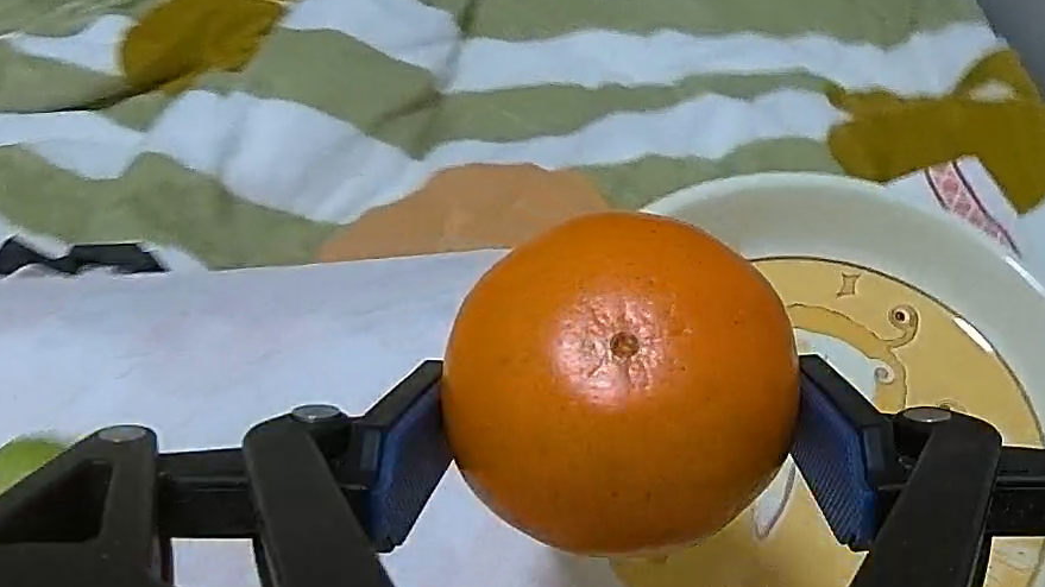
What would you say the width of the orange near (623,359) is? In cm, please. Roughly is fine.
About 5 cm across.
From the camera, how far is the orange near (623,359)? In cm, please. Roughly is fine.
Its depth is about 12 cm.
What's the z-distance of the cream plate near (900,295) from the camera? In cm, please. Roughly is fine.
About 32 cm from the camera.
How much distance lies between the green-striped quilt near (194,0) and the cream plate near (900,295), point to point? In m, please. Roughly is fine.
It's about 0.61 m.
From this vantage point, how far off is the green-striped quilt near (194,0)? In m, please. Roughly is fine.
Approximately 0.67 m.
